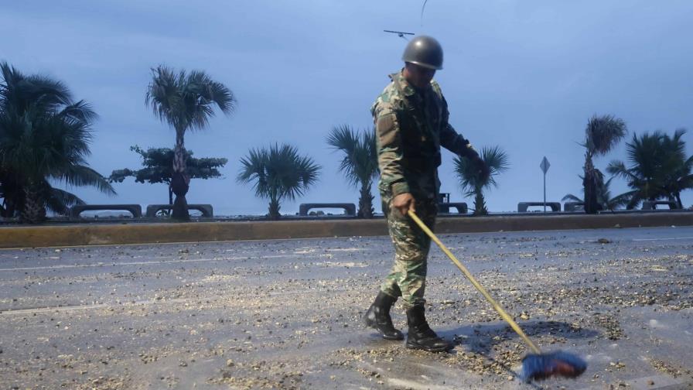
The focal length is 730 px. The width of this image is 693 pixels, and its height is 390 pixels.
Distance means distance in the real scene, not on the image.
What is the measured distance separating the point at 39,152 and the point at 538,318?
17550 millimetres

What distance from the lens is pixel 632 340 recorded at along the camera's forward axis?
490cm

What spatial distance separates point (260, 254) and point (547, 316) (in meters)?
6.44

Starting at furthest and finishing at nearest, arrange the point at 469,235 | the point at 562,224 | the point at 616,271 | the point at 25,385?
the point at 562,224
the point at 469,235
the point at 616,271
the point at 25,385

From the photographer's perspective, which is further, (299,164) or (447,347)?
(299,164)

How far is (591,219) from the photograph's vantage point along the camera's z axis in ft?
65.3

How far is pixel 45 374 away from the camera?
13.3ft

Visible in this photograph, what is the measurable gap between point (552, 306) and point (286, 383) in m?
3.02

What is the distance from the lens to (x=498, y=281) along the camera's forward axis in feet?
25.3

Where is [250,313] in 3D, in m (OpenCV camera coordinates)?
(-0.77, 0.95, 5.82)

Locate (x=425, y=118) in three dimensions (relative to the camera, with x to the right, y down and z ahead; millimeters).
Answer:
(490, -475, 4480)

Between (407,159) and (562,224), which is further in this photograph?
(562,224)

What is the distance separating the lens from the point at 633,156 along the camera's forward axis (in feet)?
130

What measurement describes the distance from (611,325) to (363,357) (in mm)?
2078

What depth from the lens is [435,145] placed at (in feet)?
14.9

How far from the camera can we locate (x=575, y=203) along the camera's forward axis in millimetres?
35594

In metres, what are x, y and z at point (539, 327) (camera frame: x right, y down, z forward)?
(1.37, 0.94, 5.17)

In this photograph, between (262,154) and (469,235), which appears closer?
(469,235)

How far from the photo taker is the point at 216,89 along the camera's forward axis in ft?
74.0

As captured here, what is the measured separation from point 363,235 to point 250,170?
6.98m

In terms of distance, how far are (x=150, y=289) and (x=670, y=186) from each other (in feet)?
120

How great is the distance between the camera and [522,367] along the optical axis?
376cm

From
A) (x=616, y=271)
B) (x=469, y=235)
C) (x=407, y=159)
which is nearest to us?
(x=407, y=159)
